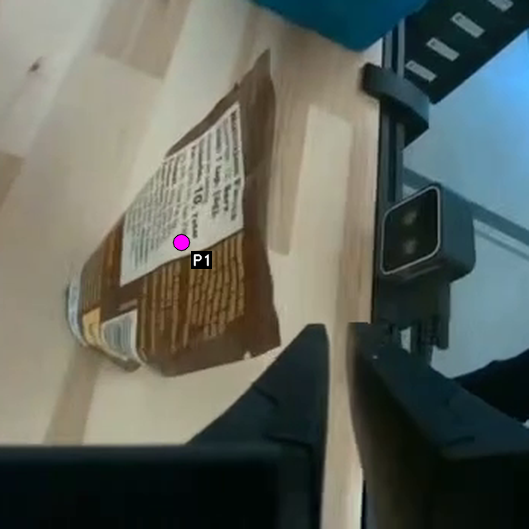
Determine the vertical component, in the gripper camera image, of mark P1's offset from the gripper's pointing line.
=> Up 0.011 m
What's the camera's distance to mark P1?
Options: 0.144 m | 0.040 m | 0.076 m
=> 0.144 m
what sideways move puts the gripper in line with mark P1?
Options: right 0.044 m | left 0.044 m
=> left 0.044 m
